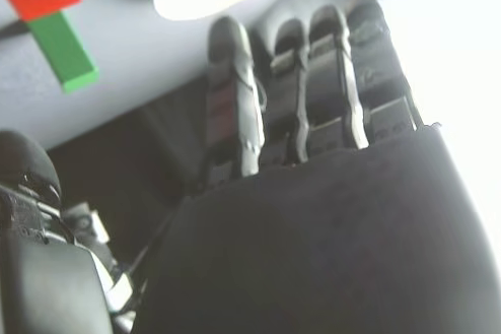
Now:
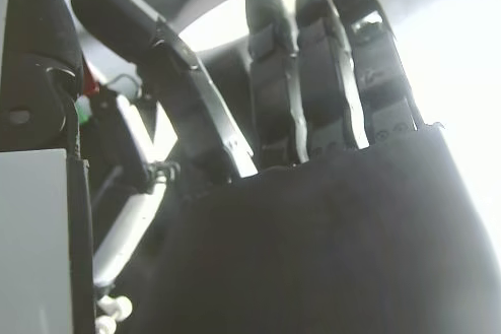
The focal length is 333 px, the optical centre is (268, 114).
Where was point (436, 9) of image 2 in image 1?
out of view
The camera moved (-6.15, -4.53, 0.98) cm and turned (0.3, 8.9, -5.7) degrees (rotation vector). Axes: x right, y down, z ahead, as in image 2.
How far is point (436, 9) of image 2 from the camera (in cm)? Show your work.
Same point in image 1: out of view, so can't triangulate
Depth by eye ≈ 48.5 cm
